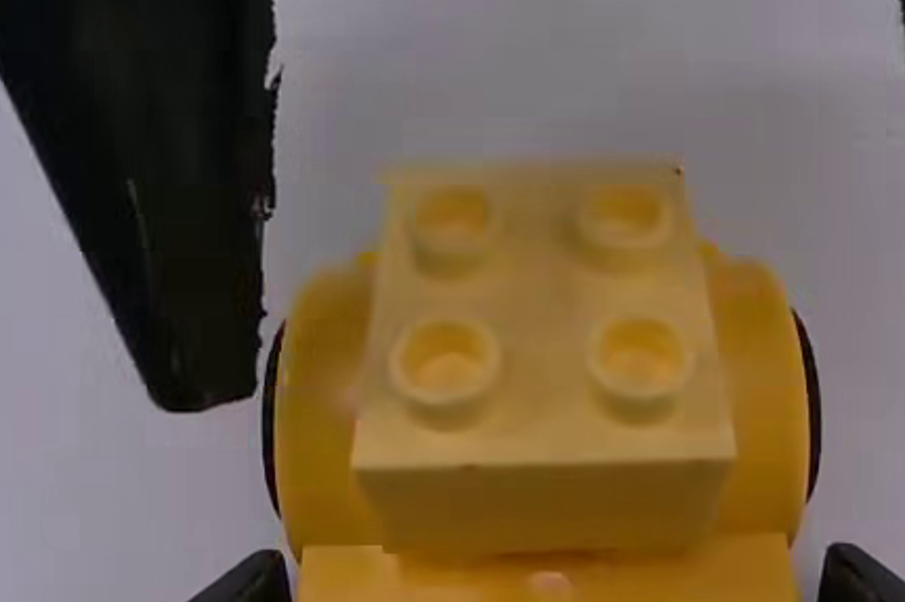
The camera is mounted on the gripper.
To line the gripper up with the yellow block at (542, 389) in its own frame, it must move 3.4cm up.
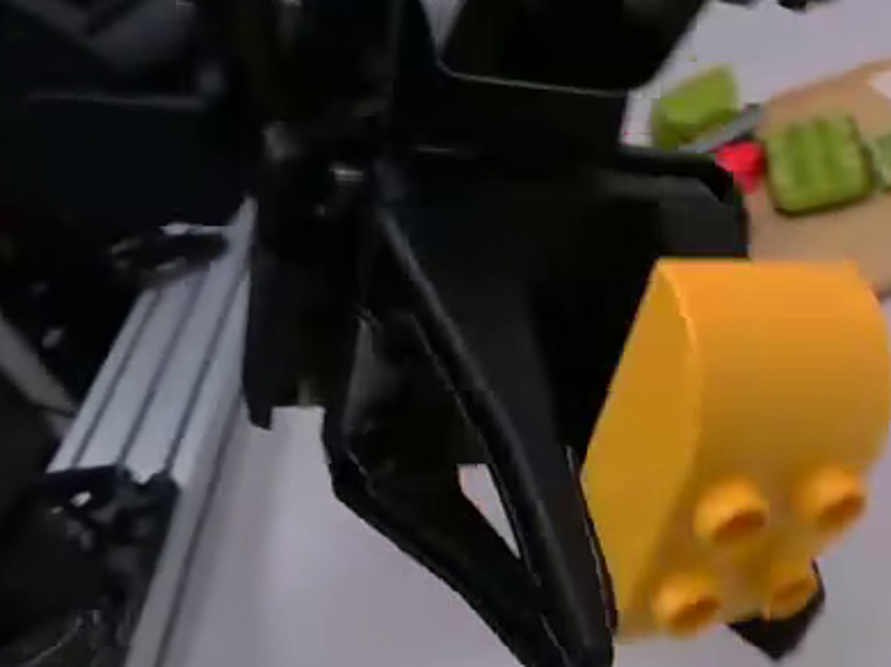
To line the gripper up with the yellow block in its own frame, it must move 1.9cm up.
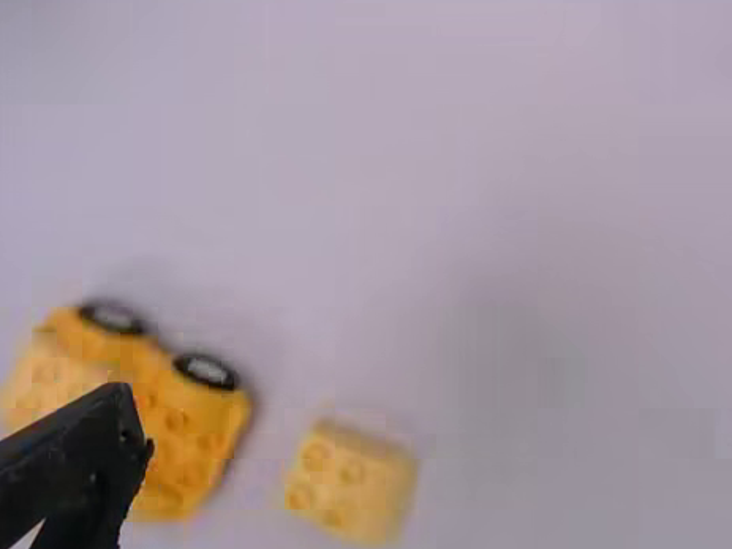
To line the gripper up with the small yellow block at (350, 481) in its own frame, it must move 13.5cm down.
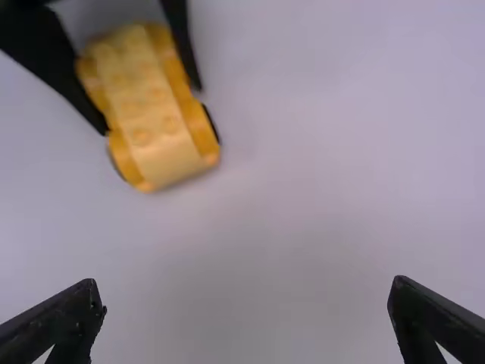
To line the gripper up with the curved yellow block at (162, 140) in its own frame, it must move 2.7cm up.
